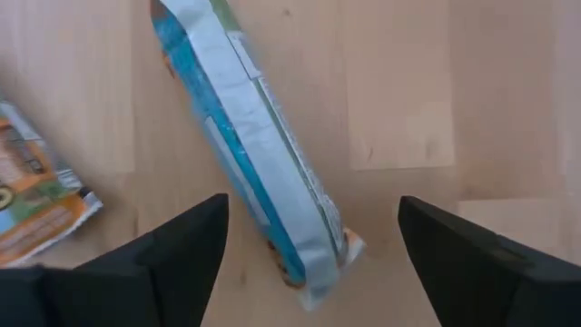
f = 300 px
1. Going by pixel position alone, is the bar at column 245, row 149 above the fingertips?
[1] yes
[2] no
1
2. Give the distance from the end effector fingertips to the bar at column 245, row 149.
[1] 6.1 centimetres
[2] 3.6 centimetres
2
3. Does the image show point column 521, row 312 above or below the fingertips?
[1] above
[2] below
2
